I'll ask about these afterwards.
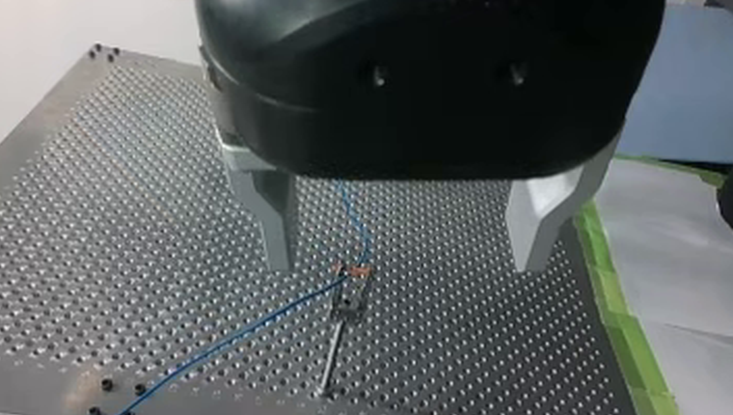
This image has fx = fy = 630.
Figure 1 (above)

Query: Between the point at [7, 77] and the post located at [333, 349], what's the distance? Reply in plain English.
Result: The post located at [333, 349] lies at a distance from the point at [7, 77] of about 1465 mm.
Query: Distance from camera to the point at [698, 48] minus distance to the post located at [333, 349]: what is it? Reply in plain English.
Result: Seen from the camera, the point at [698, 48] lies further off than the post located at [333, 349] by about 785 mm.
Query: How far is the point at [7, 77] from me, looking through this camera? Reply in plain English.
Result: From where the picture was taken, the point at [7, 77] is about 1636 mm away.
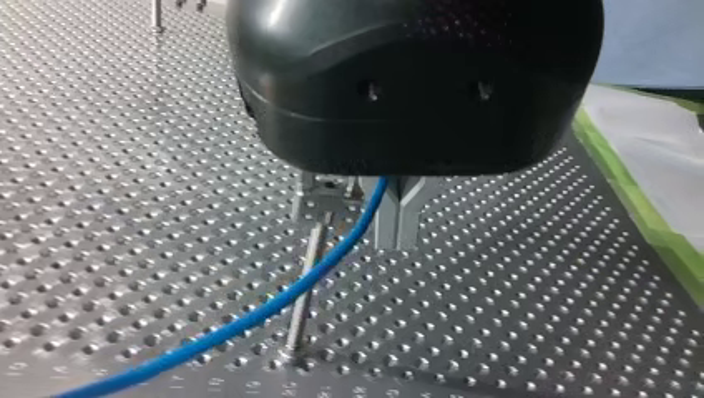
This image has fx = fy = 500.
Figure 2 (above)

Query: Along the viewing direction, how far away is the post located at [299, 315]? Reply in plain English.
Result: Seen from the camera, the post located at [299, 315] lies at a depth of 278 mm.
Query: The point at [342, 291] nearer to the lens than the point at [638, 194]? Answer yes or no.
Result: yes
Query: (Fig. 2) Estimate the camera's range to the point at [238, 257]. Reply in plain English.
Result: Along the camera's viewing axis, the point at [238, 257] is 355 mm out.
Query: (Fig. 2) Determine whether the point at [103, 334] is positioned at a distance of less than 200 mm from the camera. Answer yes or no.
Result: no
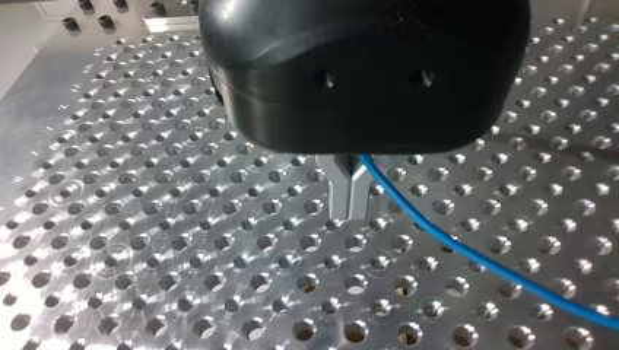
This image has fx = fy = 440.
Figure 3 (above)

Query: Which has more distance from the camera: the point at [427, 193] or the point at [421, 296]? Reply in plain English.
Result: Checking the point at [421, 296] against the point at [427, 193], the farther from the camera turns out to be the point at [427, 193].
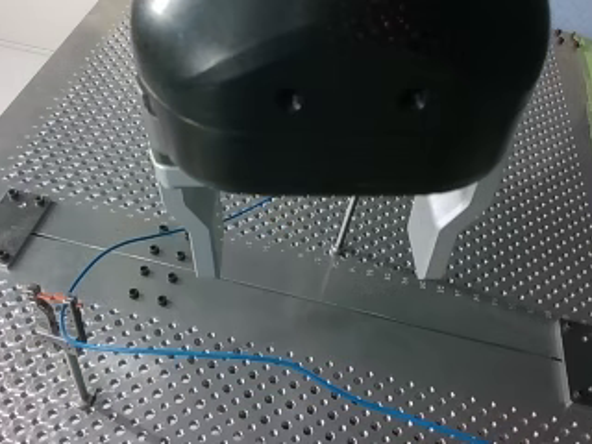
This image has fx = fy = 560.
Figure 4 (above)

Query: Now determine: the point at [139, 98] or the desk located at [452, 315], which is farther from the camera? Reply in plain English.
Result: Of the point at [139, 98] and the desk located at [452, 315], the camera is farther from the point at [139, 98].
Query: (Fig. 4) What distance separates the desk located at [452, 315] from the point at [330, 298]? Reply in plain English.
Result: The estimated distance from the point at [330, 298] to the desk located at [452, 315] is 133 mm.
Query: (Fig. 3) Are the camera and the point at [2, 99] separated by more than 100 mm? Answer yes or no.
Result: yes
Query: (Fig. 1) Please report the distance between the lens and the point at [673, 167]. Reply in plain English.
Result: From where the picture was taken, the point at [673, 167] is about 1166 mm away.
